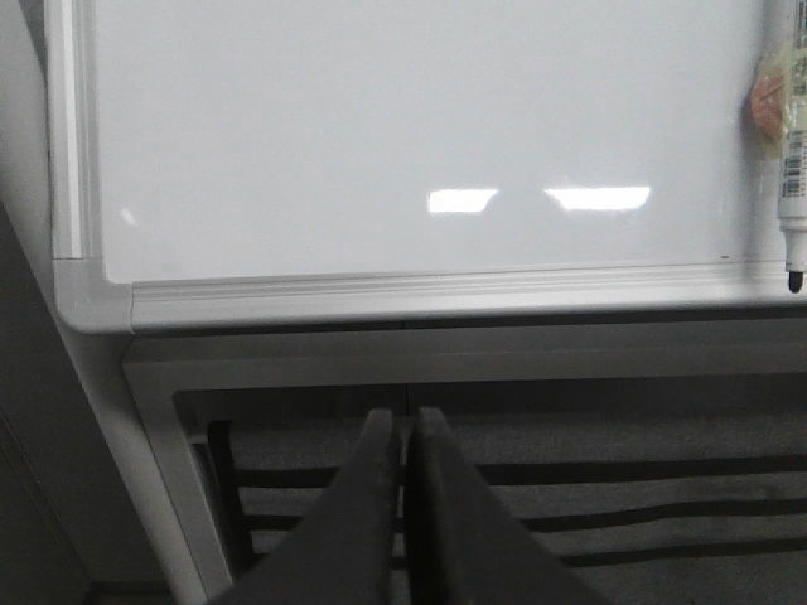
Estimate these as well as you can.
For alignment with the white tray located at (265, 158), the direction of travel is left.
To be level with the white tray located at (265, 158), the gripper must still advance 16 centimetres.
